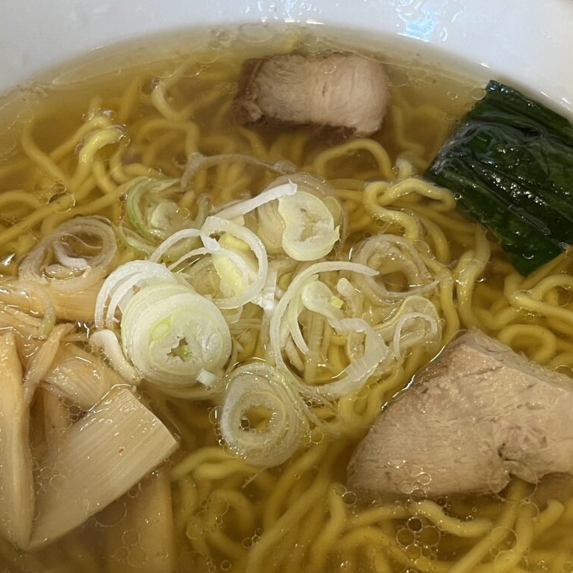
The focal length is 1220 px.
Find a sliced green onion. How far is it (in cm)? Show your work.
Position in the image: (260, 415)
Opposite edges: (245, 363), (275, 465)
Apparent span = sqrt((275 - 245)^2 + (465 - 363)^2) = 106 px
Real span ≈ 2.2 cm
Depth = focal length * real span / apparent span = 1220 * 2.2 / 106 = 25.3 cm
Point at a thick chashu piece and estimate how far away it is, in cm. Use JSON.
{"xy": [483, 424], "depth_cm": 25.5}
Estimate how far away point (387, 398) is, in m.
0.265
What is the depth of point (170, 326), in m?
0.255
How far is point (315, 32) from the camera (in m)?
0.308
